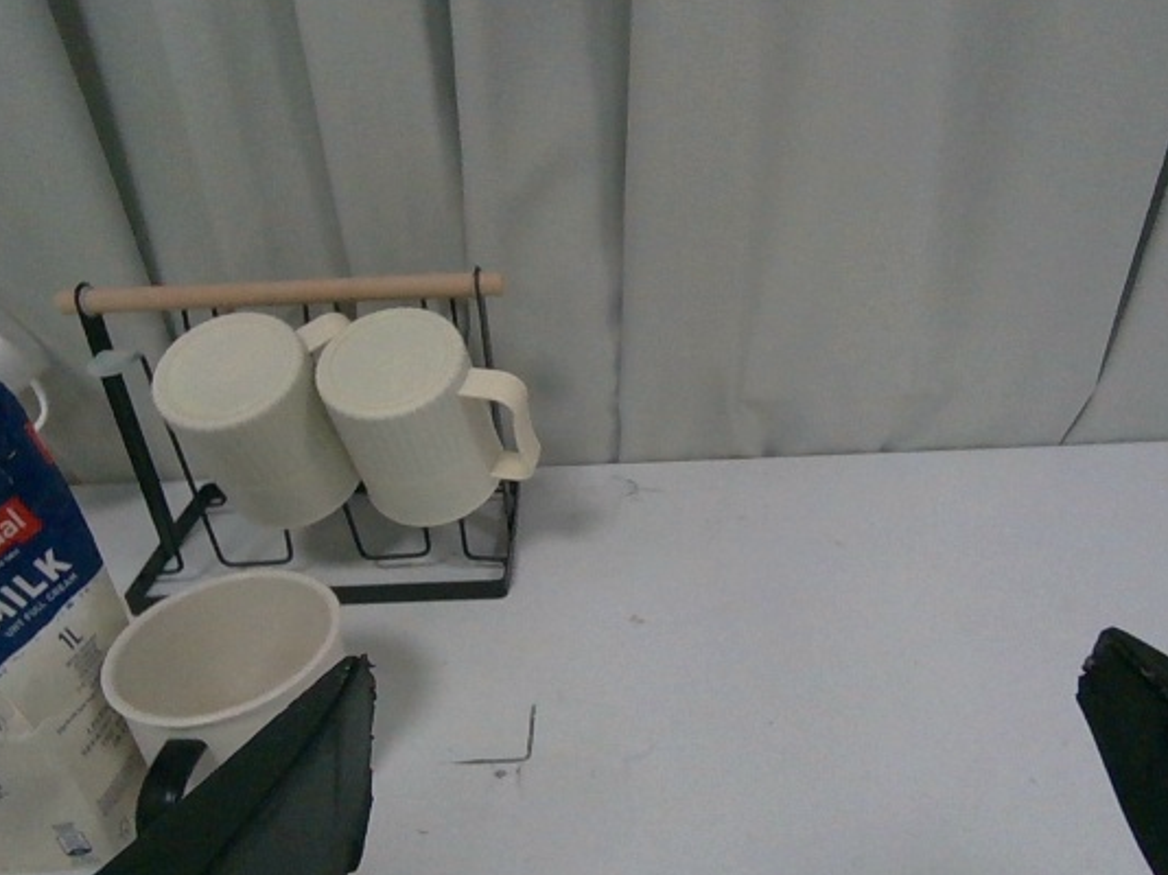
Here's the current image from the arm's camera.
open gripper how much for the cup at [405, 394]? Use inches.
3.4 inches
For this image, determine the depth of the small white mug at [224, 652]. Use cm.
40.8 centimeters
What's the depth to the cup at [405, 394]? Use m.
0.416 meters
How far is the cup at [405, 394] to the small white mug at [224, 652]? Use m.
0.148 meters
